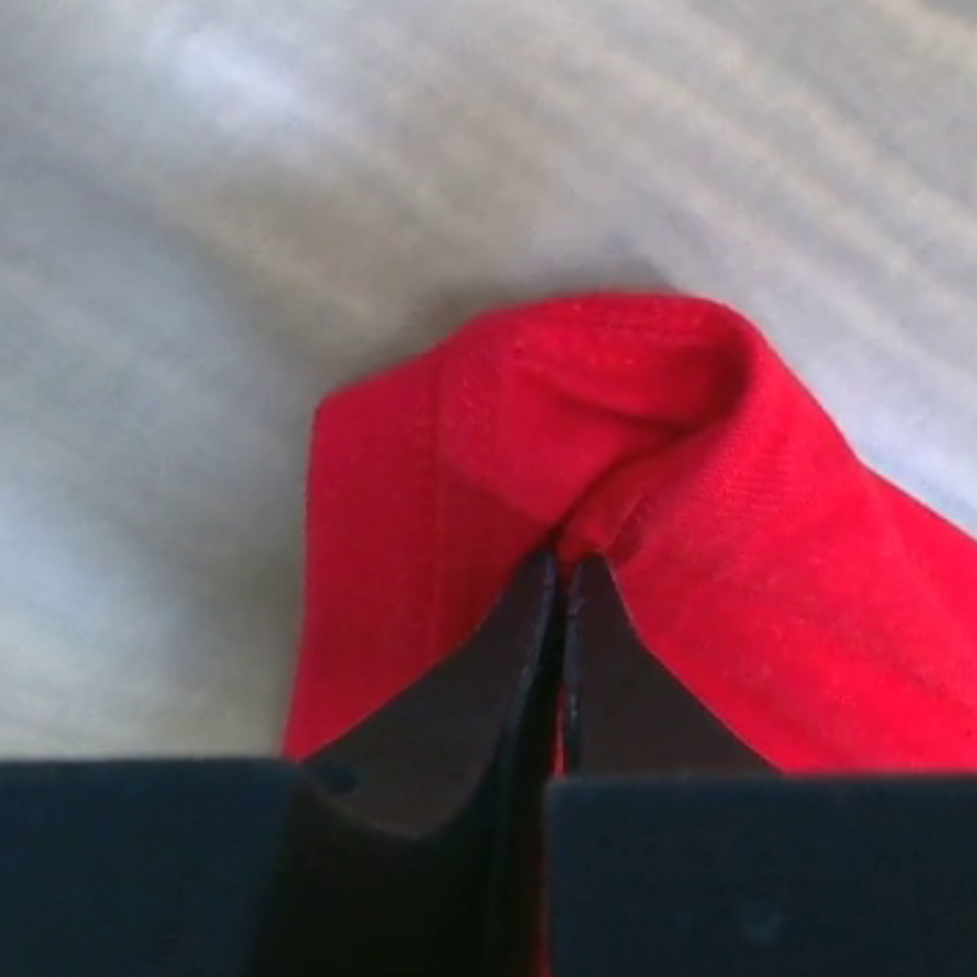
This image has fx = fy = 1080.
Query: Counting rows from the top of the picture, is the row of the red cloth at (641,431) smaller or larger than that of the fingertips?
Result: smaller
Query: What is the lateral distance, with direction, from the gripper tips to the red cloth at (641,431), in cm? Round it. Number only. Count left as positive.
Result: -1
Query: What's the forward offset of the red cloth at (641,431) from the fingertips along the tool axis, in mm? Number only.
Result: 17
